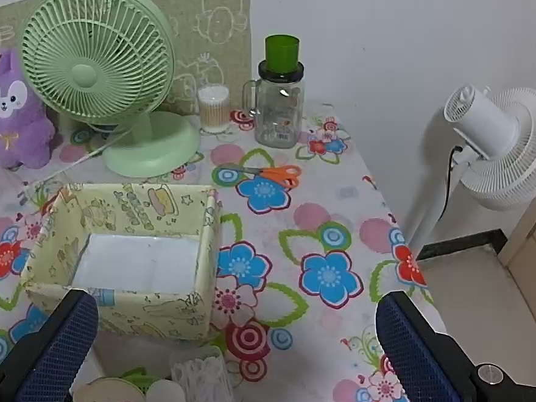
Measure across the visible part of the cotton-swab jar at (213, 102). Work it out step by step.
True size ≈ 8.5 cm
Endpoints: (213, 85), (213, 132)
Size in pixels = 132 − 85 = 47 px
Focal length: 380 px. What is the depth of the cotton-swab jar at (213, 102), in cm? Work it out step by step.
Depth = focal length × true size ÷ size in pixels = 380 × 8.5 ÷ 47 = 68.7 cm
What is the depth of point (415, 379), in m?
0.082
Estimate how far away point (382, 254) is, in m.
0.474
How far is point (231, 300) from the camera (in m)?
0.437
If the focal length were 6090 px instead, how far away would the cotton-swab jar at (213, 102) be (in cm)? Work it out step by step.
Depth = focal length × true size ÷ size in pixels = 6090 × 8.5 ÷ 47 = 1101.4 cm
